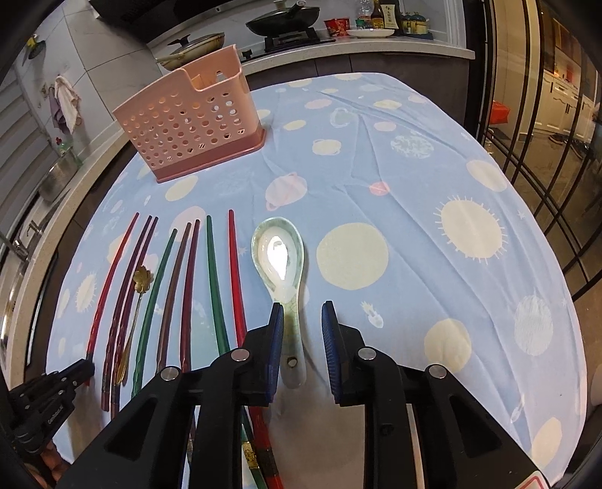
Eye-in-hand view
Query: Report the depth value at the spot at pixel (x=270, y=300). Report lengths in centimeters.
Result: Approximately 15.8 cm.
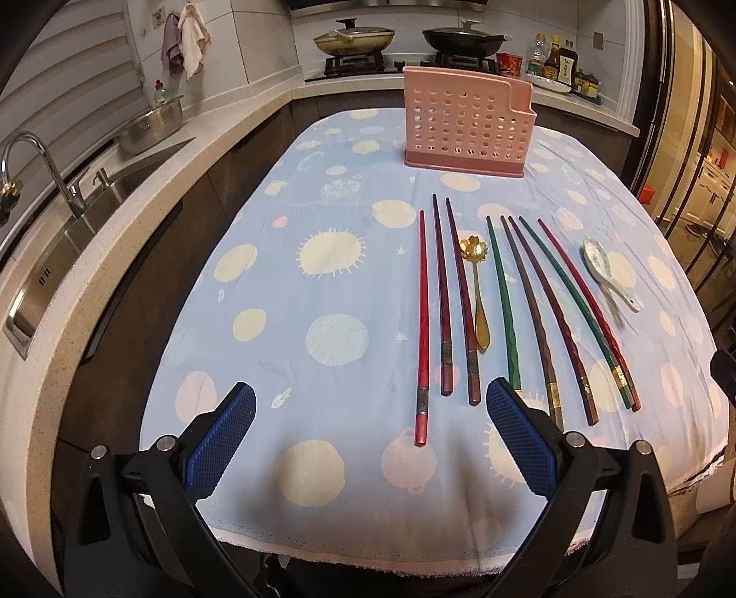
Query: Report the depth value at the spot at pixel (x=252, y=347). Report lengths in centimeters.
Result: Approximately 21.6 cm.
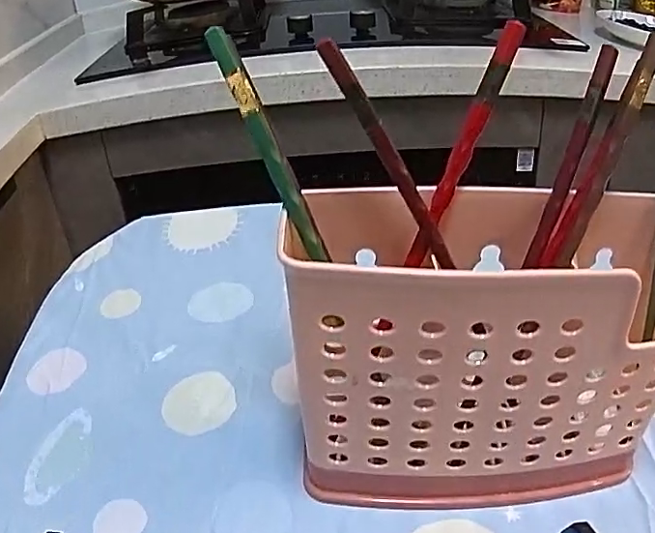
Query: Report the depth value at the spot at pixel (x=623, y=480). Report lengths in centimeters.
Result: Approximately 28.6 cm.
